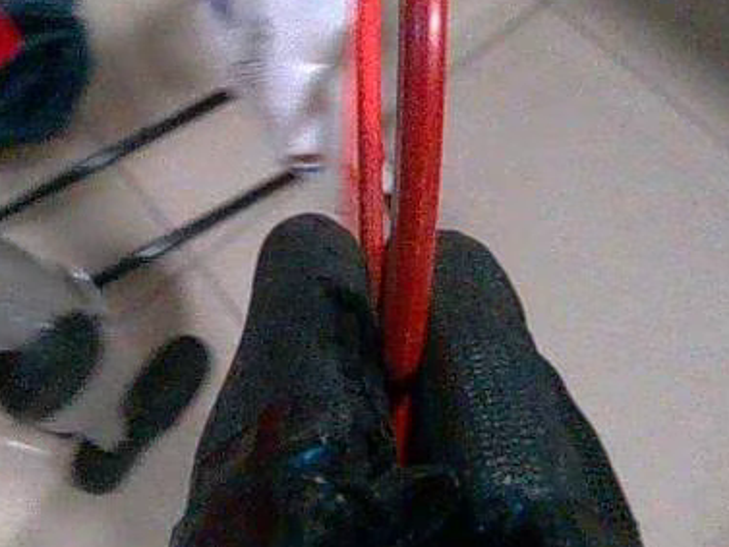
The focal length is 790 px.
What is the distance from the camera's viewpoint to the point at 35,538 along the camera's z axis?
0.773 m

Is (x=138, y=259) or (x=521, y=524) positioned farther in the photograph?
(x=138, y=259)

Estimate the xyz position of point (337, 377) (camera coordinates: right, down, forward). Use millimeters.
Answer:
(-2, 8, 63)

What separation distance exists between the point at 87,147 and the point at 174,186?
0.131 metres

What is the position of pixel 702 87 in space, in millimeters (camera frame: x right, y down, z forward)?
(389, -214, 913)

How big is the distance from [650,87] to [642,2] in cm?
12.0

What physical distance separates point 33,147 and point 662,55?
30.06 inches

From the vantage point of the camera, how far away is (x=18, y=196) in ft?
2.959

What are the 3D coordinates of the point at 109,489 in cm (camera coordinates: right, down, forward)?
(-25.6, 21.6, 78.0)

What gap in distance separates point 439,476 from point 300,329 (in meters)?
0.016

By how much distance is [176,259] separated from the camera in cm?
85.5

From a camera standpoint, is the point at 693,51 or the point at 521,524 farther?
the point at 693,51

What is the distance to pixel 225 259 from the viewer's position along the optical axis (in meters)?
0.848

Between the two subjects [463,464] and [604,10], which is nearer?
[463,464]

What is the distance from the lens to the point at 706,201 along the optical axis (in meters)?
0.872

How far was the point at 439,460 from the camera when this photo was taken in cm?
6.5

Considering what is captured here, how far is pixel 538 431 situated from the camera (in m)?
0.064

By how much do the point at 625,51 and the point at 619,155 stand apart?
140 millimetres

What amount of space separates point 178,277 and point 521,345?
807 millimetres

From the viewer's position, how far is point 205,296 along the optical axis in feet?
2.749

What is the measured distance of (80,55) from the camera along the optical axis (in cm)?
94.5
